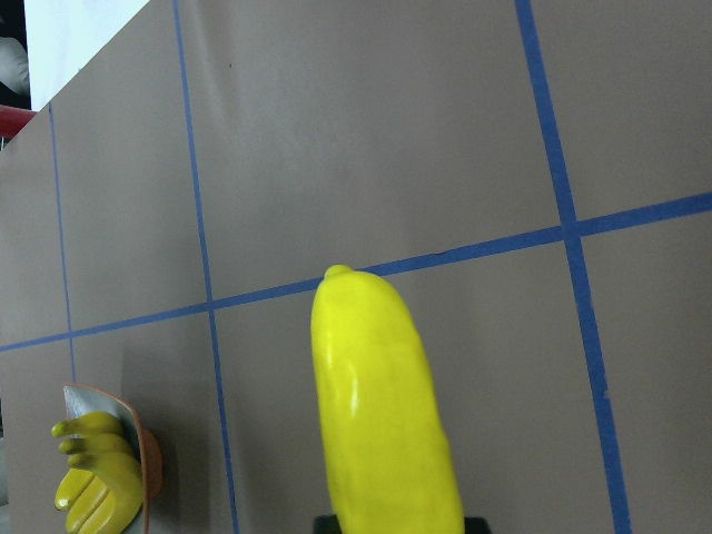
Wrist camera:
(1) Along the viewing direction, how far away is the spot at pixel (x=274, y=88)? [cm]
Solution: 50.3 centimetres
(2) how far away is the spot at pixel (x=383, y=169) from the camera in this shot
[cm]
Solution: 42.0 centimetres
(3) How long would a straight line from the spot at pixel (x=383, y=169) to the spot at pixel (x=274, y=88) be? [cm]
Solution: 16.3 centimetres
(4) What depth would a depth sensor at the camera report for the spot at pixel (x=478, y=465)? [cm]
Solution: 37.0 centimetres
